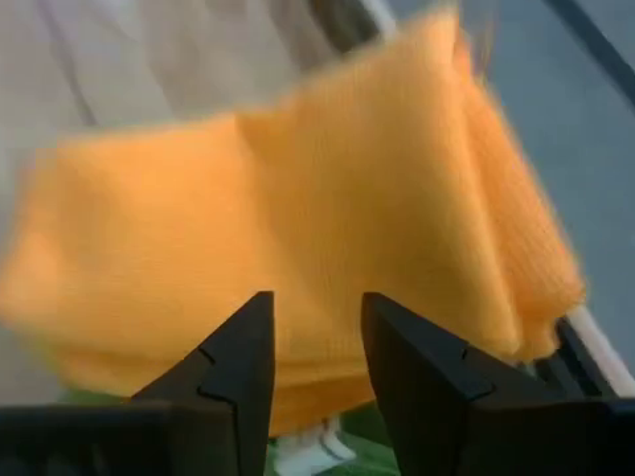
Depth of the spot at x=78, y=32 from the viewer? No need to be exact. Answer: 227 millimetres.
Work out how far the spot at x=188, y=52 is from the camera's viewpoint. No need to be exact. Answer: 230 millimetres.
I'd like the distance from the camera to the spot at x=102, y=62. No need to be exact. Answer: 223 millimetres.
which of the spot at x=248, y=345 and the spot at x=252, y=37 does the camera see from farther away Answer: The spot at x=252, y=37.
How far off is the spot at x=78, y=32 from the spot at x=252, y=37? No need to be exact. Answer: 95 millimetres.
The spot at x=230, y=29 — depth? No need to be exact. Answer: 236 millimetres.
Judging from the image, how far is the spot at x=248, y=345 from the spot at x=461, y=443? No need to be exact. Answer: 36 millimetres.
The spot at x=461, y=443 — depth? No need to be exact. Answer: 63 millimetres.
